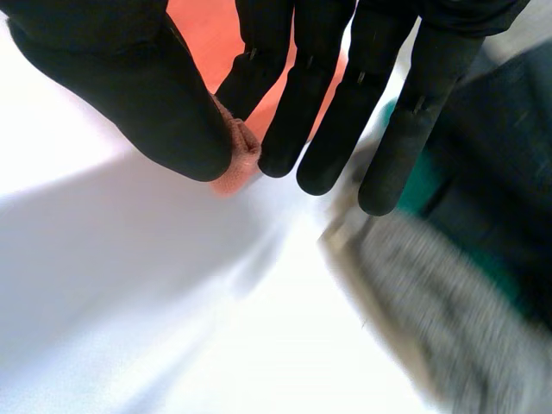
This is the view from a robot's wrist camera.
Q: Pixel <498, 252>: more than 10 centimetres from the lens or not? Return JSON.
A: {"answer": true}
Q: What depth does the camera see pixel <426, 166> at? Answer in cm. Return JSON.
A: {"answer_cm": 20.9}
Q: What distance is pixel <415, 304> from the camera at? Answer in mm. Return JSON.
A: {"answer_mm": 211}
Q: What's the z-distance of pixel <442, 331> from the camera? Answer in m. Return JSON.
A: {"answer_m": 0.208}
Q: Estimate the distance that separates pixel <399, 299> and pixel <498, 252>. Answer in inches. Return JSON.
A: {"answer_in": 2.5}
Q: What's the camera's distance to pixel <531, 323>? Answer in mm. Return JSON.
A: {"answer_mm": 204}
